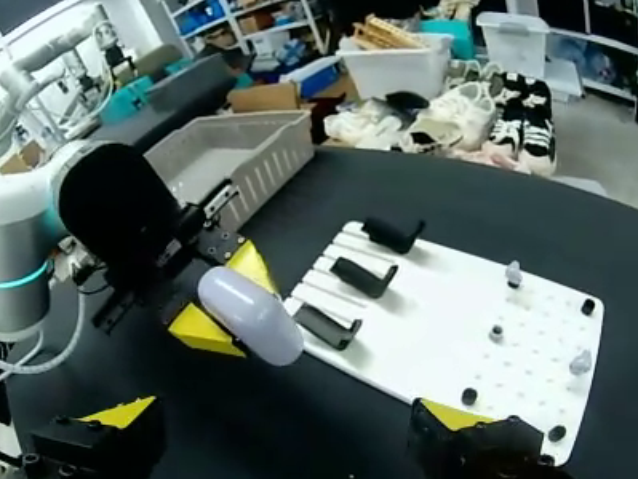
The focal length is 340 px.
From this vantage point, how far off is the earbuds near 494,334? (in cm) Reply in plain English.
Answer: Its depth is about 24.2 cm.
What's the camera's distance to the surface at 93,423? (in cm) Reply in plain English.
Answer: Roughly 6.1 cm from the viewpoint.
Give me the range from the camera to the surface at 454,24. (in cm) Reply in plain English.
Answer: 114.4 cm, roughly.
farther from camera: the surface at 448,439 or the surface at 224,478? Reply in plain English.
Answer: That's the surface at 224,478.
